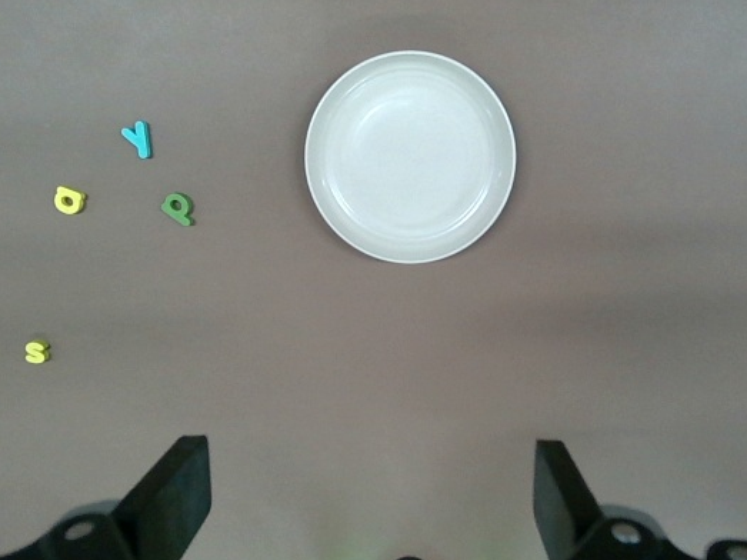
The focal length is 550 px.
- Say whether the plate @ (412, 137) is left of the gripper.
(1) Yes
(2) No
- 2
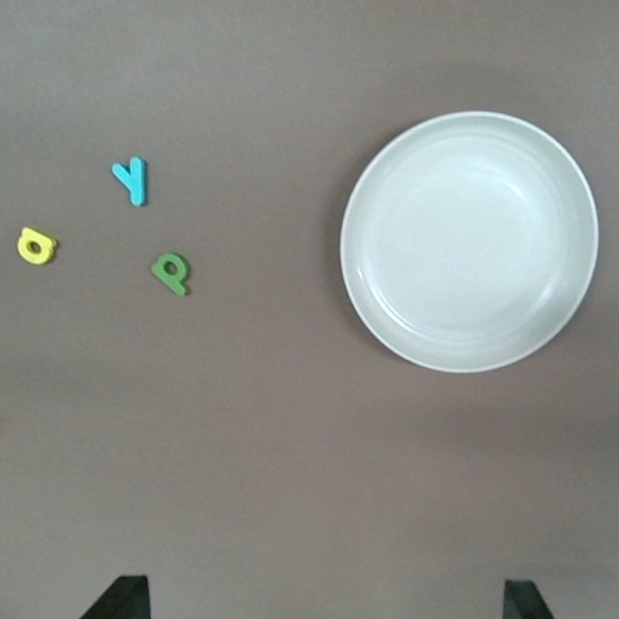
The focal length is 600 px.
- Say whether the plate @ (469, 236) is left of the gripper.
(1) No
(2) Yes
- 1
